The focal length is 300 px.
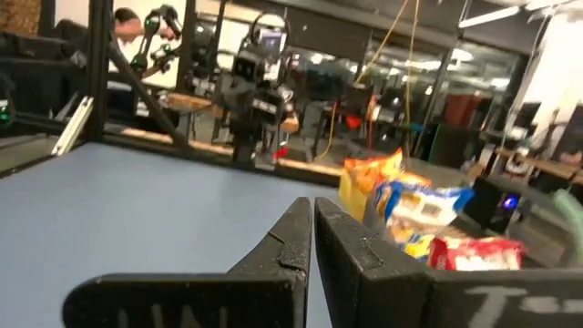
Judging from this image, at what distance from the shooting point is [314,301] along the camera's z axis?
39.2cm

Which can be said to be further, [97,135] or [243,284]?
[97,135]

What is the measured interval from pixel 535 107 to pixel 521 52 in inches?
27.44

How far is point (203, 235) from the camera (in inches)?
18.73

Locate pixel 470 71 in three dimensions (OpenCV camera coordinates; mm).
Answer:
(2206, -1112, 3606)

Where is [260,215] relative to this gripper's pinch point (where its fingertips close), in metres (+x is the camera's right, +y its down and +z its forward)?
(-0.071, 0.087, 0.486)

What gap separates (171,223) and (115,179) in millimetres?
206

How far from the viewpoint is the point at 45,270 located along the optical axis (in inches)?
12.93

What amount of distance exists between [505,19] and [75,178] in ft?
14.872

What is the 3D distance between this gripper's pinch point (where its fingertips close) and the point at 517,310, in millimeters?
75

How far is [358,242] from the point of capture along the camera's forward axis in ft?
0.235

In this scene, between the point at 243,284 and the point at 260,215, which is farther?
the point at 260,215

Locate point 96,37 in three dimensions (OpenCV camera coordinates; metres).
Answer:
(-0.425, -0.272, 0.643)

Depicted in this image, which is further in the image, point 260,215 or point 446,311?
point 260,215

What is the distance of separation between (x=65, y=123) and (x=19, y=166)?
7.31 inches

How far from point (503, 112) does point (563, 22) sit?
111.5cm

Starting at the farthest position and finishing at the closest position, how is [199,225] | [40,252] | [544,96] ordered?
[544,96]
[199,225]
[40,252]

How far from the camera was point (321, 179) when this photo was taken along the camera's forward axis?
2.725ft

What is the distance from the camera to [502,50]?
11.721 feet

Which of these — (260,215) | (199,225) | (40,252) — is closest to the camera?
(40,252)

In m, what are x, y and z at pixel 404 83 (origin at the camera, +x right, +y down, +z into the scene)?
(1.373, -0.946, 3.548)

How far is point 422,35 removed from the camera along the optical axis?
3.482m

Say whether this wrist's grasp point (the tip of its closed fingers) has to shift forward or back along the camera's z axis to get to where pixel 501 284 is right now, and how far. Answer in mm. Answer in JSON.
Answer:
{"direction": "back", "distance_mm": 74}

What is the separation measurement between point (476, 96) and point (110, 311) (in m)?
4.364

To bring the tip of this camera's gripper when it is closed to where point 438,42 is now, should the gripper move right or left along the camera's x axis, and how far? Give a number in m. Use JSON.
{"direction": "right", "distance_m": 1.759}

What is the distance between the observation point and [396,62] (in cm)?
349.8

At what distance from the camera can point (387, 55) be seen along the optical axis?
3.467m
